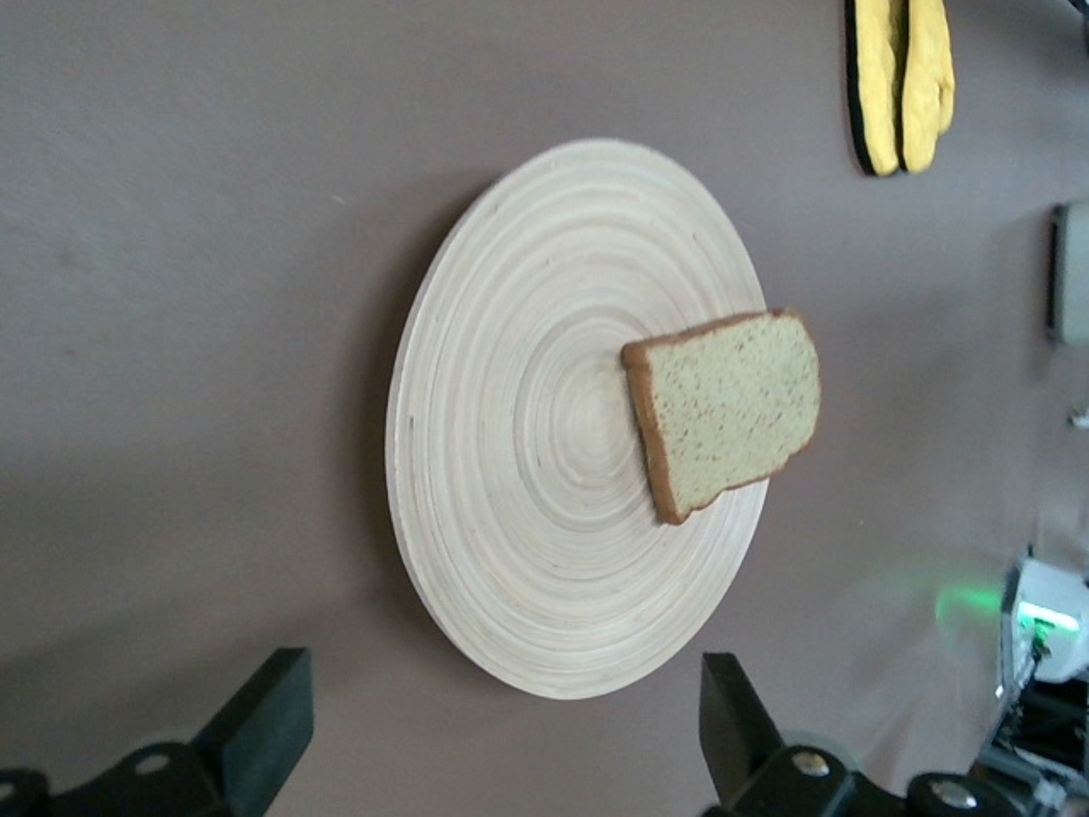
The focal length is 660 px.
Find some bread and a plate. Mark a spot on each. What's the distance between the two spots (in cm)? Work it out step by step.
Bread: pixel (724, 390), depth ≈ 41.1 cm
Plate: pixel (541, 562), depth ≈ 35.0 cm
Gap across the image ≈ 14.7 cm
Depth gap = 41.1 - 35.0 = 6.1 cm
Straight-line distance = sqrt(gap across the image^2 + depth gap^2) = sqrt(14.7^2 + 6.1^2) = 15.9 cm
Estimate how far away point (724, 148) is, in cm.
46.4
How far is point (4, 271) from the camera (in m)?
0.208
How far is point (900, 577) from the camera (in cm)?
76.4
